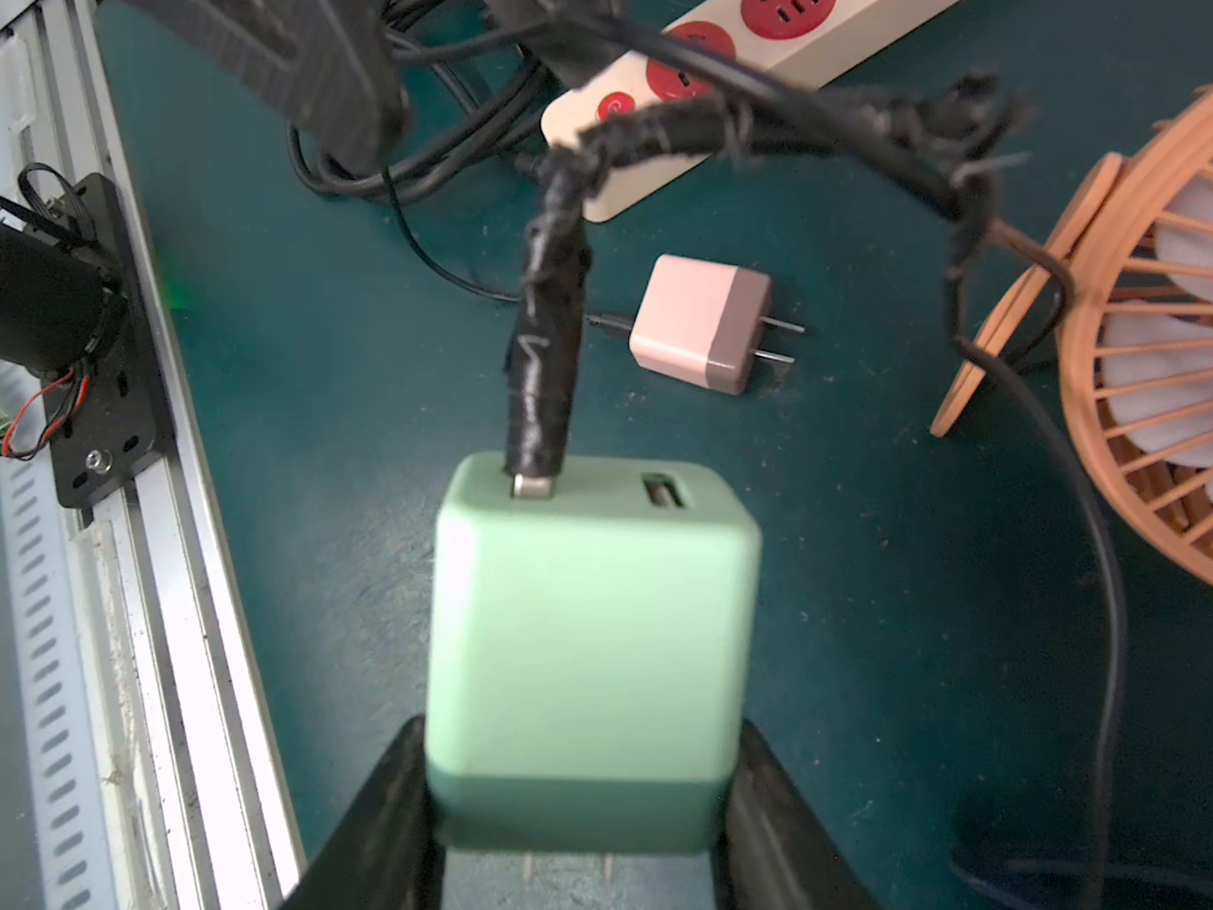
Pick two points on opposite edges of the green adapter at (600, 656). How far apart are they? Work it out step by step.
True size ≈ 4.0 cm
Edge pixels: (431, 647), (747, 664)
Size in the image = √((747 − 431)² + (664 − 647)²) = 316 px
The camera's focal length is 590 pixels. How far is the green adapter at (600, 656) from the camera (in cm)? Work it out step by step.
Distance from the camera = focal length × true size / size in the image = 590 × 4.0 / 316 = 7.5 cm
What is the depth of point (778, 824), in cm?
7.0
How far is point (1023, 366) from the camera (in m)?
0.215
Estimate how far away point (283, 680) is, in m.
0.263
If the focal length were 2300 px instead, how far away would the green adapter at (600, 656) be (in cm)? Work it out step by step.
Distance from the camera = focal length × true size / size in the image = 2300 × 4.0 / 316 = 29.1 cm
